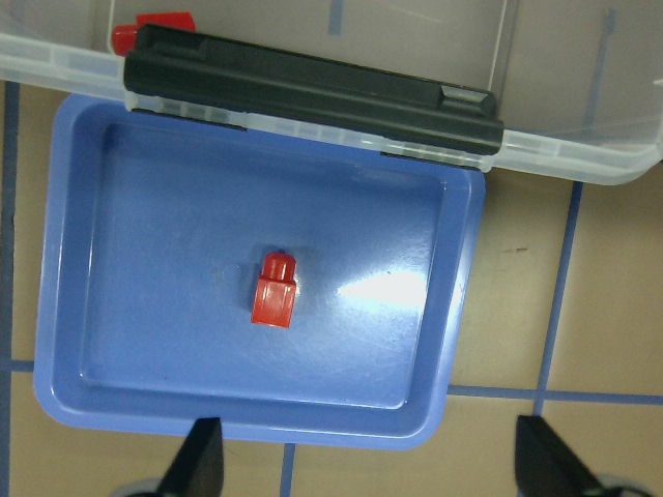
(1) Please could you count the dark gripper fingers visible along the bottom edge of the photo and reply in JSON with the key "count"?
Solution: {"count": 2}
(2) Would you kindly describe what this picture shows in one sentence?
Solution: A small red block lies in a shallow blue tray on a tan surface marked with blue lines, next to a clear plastic bin with a black latch or handle and another red object inside it.
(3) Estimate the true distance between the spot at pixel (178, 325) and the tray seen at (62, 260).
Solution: ~10cm
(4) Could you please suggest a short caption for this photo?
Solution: Red block in a blue tray
